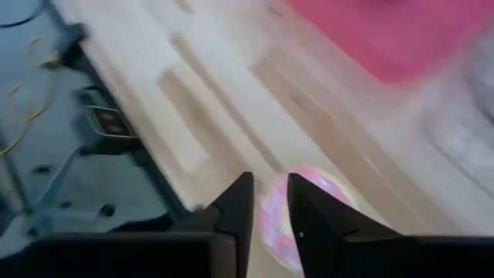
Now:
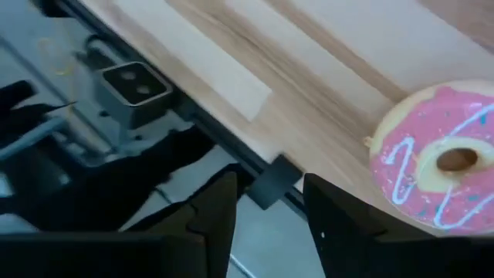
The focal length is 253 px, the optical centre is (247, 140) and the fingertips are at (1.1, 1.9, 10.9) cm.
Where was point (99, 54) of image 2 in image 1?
[89, 98]
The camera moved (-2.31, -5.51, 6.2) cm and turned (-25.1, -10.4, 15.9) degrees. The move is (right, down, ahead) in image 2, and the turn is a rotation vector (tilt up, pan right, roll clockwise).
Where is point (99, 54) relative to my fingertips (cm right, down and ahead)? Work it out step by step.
Match in image 1: (89, 98)
Lens distortion: small, but there's too little parallax to triangulate reliably
Depth by eye ≈ 22.5 cm
Right of the camera ≈ -13.4 cm
Down from the camera ≈ -7.8 cm
Offset = (right, down, depth) - fingertips = (-13.4, -7.8, 22.5) - (1.1, 1.9, 10.9) = (-14.5, -9.7, 11.6) cm
Would closing now pinch that exact spot? no
